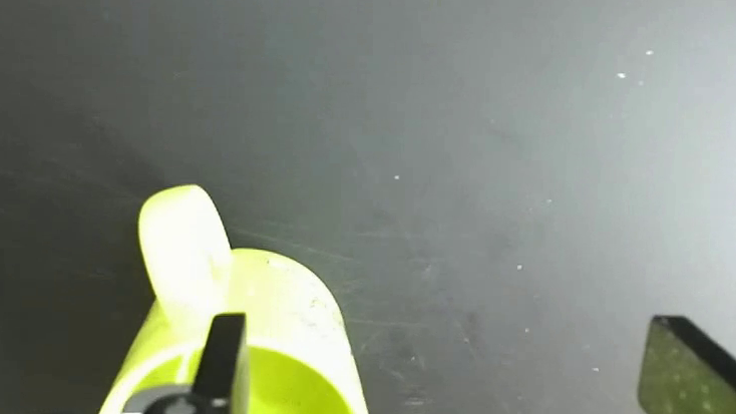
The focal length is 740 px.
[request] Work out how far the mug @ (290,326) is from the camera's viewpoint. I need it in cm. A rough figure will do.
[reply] 22
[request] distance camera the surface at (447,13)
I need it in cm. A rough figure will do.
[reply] 29
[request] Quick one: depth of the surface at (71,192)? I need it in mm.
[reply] 286
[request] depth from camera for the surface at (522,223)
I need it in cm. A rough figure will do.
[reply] 31
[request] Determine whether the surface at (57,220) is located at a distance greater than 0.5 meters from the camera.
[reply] no
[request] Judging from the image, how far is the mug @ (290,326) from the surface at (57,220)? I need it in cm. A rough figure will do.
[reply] 12
